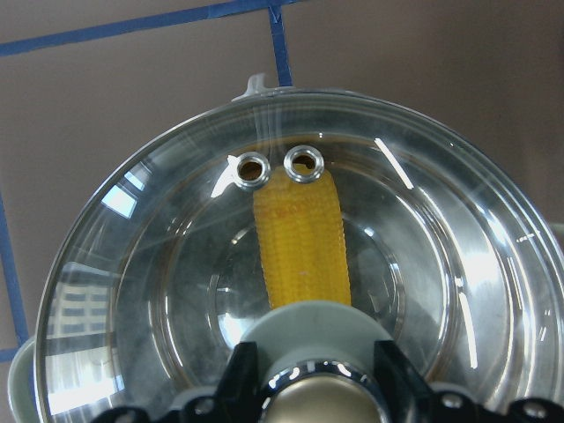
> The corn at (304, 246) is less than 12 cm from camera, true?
no
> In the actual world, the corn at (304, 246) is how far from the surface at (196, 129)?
8.3 cm
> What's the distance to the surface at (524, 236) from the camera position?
19.4 cm
